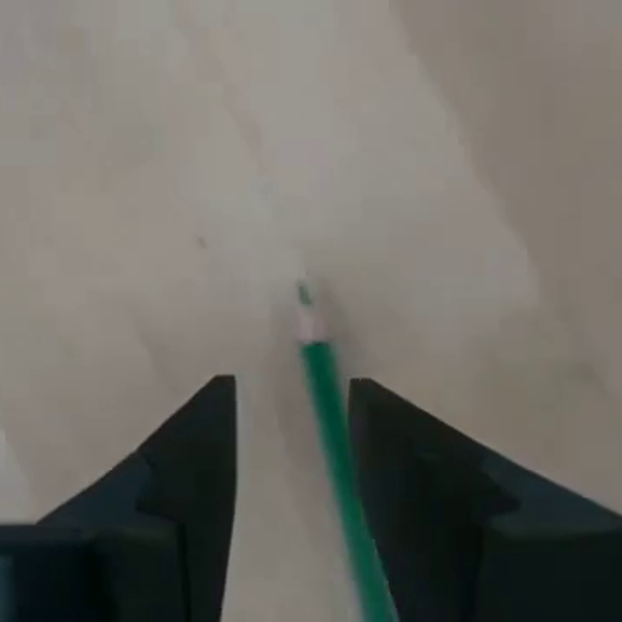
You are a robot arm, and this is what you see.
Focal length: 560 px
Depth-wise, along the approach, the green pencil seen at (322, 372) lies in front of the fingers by 2.9 centimeters.
